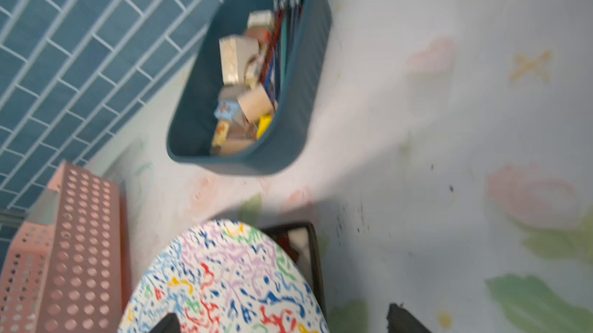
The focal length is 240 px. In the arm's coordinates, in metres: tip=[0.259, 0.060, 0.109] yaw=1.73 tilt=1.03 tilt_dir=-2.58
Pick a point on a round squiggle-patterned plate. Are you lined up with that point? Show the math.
Round squiggle-patterned plate: at (224, 278)
Going straight down, the gripper lands at: (361, 315)
Offset right in the picture ≈ -0.106 m
Offset up in the picture ≈ 0.025 m
Picture right, in the arm's axes = (cos(yaw), sin(yaw)) = (cos(1.73), sin(1.73)) = (-0.159, 0.987)
Picture up, in the arm's axes = (-sin(yaw), cos(yaw)) = (-0.987, -0.159)
Move = offset right × picture right + offset up × picture up = -0.106 × (-0.159, 0.987) + 0.025 × (-0.987, -0.159) = (-0.008, -0.109) m
Target = tip + move = (0.259, 0.060) + (-0.008, -0.109) = (0.251, -0.049) m
Distance to move = √((-0.008)² + (-0.109)²) = 0.109 m
Lined up (within 0.02 m)? 0.109 ≥ 0.02, so no
